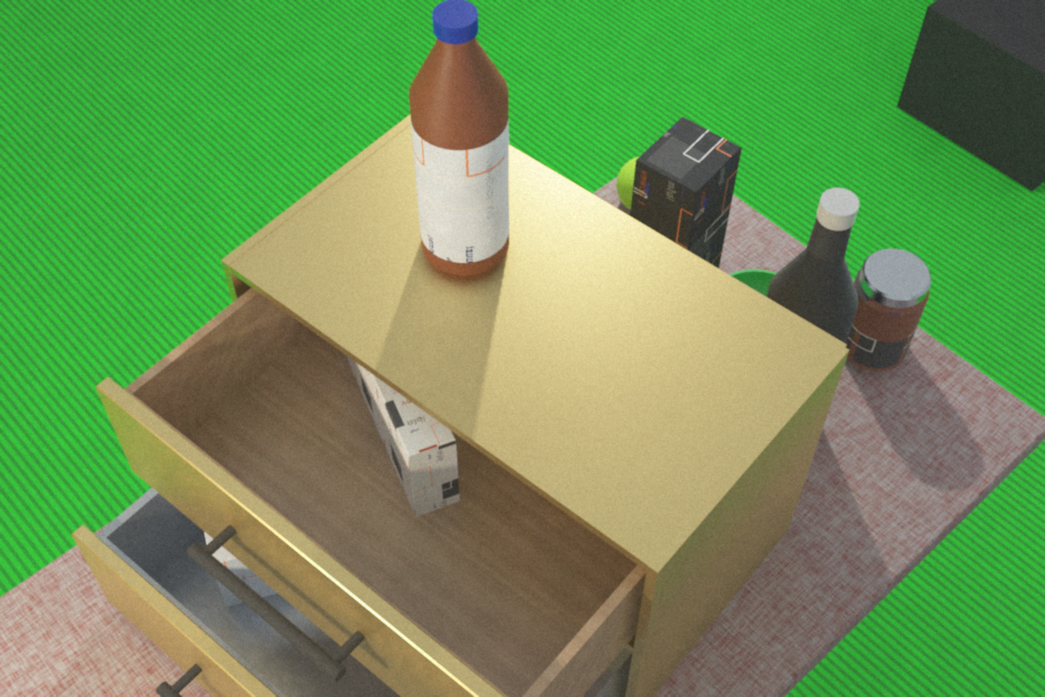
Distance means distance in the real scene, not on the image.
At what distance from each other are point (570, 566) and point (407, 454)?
0.515 ft

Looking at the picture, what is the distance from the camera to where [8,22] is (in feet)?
8.46

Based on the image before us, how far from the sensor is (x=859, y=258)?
2212mm

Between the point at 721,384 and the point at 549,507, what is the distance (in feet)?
0.59

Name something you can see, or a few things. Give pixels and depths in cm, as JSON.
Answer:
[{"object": "jar", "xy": [887, 308], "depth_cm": 121.3}]

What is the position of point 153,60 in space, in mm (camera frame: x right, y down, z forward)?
(-712, -554, 2511)

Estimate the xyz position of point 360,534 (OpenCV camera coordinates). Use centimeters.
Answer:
(-12.6, 14.5, 101.7)

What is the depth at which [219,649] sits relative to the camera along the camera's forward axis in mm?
972

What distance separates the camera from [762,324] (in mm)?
983

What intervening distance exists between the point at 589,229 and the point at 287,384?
28.9 cm

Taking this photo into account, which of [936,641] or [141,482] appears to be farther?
[141,482]

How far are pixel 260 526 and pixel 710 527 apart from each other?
0.31 meters

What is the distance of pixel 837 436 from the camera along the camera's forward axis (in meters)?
1.24

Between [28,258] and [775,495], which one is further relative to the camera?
[28,258]

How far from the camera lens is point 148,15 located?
8.509ft

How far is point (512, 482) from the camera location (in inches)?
41.16

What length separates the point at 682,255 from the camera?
3.360ft

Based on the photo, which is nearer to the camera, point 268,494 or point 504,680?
point 504,680
